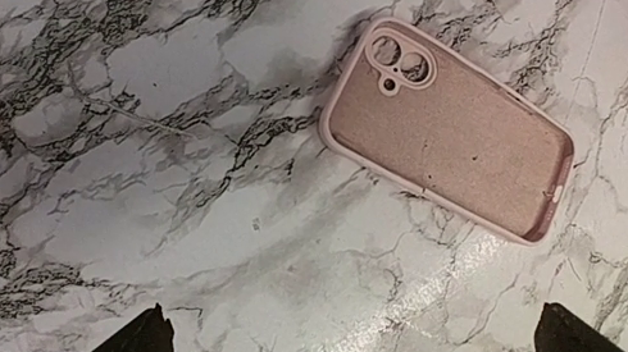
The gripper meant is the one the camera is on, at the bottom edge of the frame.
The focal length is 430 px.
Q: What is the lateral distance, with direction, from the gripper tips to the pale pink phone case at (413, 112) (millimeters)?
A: 32 to the right
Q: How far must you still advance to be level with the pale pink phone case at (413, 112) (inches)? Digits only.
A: 5.6
